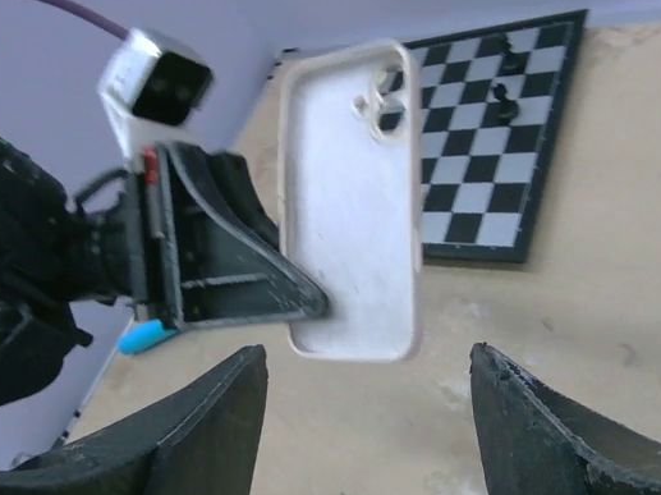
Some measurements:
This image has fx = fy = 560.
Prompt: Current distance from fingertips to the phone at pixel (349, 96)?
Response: 6.9 inches

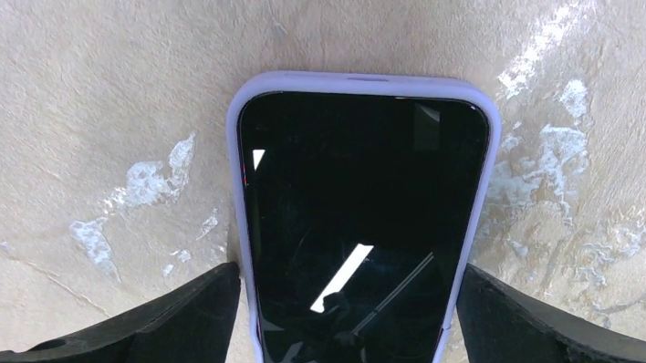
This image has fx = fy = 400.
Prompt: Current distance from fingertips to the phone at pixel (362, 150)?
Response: 2.3 inches

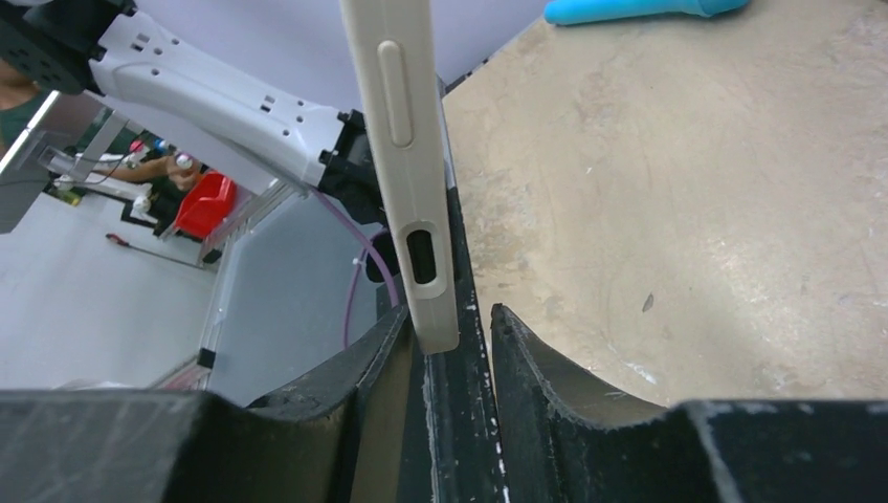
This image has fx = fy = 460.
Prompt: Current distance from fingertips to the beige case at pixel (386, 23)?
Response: 4.2 inches

